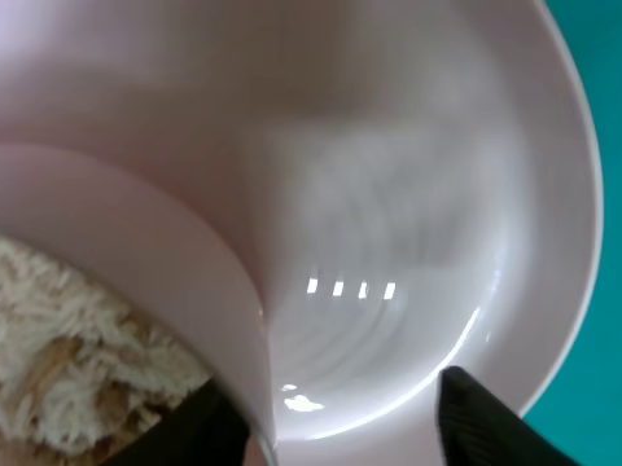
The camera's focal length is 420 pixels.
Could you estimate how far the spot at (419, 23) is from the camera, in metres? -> 0.088 metres
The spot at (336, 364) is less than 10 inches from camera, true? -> yes
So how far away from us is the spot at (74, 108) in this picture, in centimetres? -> 10.1 centimetres
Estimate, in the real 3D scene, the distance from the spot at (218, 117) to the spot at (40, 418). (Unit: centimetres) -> 8.7 centimetres
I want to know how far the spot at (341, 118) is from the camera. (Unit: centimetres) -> 9.8 centimetres
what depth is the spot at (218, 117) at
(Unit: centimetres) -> 10.1 centimetres
